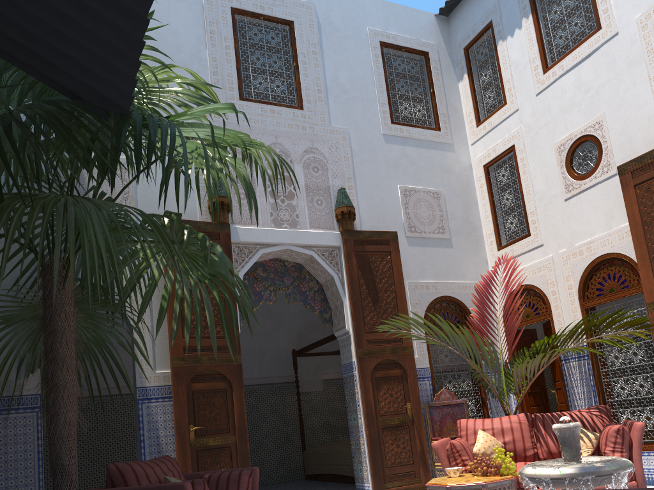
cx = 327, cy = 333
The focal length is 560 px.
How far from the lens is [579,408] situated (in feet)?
16.5

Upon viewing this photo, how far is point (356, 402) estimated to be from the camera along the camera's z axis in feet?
16.6

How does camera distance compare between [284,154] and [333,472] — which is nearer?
[284,154]

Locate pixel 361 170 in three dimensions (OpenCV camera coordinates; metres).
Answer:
(0.34, -1.62, 5.56)

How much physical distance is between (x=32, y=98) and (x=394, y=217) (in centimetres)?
345

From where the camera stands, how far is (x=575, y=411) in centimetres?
408

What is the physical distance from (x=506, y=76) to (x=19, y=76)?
15.0ft

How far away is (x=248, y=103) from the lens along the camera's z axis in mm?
5156

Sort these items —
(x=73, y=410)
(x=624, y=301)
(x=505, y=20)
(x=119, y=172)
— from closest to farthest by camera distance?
(x=73, y=410)
(x=119, y=172)
(x=505, y=20)
(x=624, y=301)

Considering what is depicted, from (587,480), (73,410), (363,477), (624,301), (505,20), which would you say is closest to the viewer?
(587,480)

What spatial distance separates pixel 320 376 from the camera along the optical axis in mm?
7770

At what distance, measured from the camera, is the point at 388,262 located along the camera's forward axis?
5339 millimetres

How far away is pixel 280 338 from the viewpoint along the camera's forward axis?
783 cm

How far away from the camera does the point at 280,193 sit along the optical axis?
5.11 metres

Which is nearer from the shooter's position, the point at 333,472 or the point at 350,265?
the point at 350,265

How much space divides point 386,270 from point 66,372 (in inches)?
124

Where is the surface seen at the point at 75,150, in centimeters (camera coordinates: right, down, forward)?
(-97, -71, 216)

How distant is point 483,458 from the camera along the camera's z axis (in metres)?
3.58

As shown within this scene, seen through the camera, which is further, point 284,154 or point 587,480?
point 284,154

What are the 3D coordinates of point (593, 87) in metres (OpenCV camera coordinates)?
(2.29, -2.11, 4.80)

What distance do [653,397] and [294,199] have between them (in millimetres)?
5004

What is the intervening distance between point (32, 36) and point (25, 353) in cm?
237

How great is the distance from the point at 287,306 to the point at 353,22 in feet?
12.0
